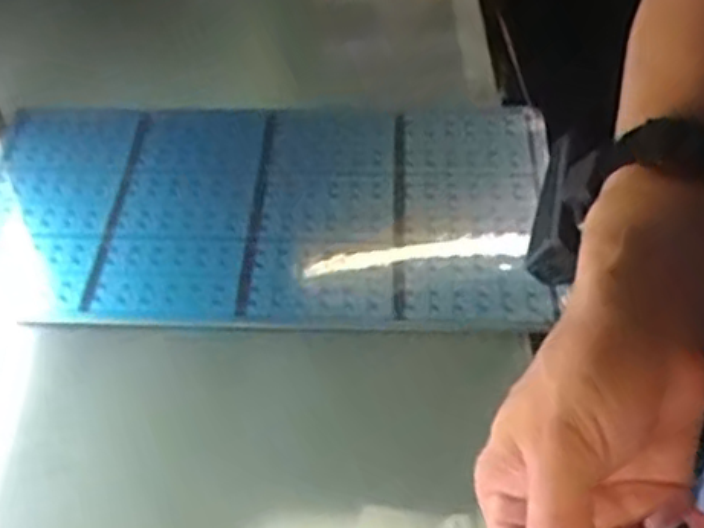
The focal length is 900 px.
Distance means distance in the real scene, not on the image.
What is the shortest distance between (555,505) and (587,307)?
75 millimetres

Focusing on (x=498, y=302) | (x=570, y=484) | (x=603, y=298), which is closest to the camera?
(x=570, y=484)

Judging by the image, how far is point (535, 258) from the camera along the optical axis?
0.414 m

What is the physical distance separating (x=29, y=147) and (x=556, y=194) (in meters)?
0.575

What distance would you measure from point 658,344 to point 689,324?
0.018 m

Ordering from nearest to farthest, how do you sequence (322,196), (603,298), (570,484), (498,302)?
(570,484) < (603,298) < (498,302) < (322,196)

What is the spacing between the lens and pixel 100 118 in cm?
87.0

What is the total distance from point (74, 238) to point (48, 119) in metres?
0.147

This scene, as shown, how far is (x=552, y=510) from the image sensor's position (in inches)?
12.00

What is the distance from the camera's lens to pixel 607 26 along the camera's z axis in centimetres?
179.5

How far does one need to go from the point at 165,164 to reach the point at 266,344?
232mm

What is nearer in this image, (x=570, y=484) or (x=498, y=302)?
(x=570, y=484)

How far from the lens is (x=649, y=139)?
1.250 ft

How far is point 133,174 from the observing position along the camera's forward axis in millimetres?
838

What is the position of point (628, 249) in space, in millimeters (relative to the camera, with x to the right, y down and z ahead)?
(105, -6, 348)

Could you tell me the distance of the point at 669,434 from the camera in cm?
34.0

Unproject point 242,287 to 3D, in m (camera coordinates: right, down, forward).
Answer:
(-0.090, 0.019, 0.737)

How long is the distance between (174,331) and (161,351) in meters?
0.019

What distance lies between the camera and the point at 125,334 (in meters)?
0.701

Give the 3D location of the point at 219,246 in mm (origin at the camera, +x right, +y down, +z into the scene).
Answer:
(-113, -15, 763)

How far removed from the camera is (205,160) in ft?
2.752

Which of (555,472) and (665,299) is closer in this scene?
(555,472)
